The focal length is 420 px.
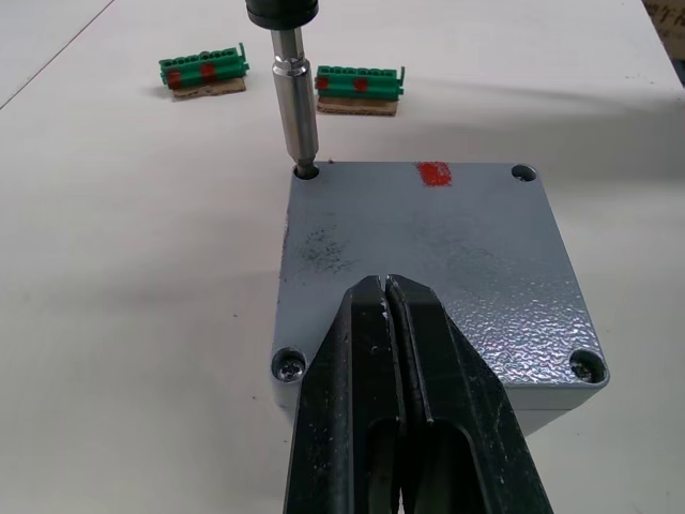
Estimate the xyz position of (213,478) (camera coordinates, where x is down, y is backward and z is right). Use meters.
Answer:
(0.069, -0.129, -0.040)

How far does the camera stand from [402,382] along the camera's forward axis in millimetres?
68

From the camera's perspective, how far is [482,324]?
10.0 centimetres

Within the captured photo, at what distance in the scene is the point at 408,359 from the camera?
70 mm

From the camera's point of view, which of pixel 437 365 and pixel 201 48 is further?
pixel 201 48

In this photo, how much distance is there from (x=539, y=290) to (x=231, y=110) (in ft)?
0.643

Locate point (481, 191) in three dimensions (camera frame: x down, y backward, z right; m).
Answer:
(-0.019, -0.125, 0.041)

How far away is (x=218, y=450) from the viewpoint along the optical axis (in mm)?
134

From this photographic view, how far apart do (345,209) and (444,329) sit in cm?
5.2

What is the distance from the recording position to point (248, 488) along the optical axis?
0.127m

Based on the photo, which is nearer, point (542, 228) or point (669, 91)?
point (542, 228)

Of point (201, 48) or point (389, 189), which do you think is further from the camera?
point (201, 48)

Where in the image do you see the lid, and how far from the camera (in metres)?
(450, 258), 0.111 metres

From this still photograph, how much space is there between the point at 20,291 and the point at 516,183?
19.1cm

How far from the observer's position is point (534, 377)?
0.320ft

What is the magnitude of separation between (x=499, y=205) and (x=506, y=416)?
0.075m

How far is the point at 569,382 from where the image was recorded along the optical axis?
9.7 cm

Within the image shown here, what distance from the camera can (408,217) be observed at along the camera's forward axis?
119 mm
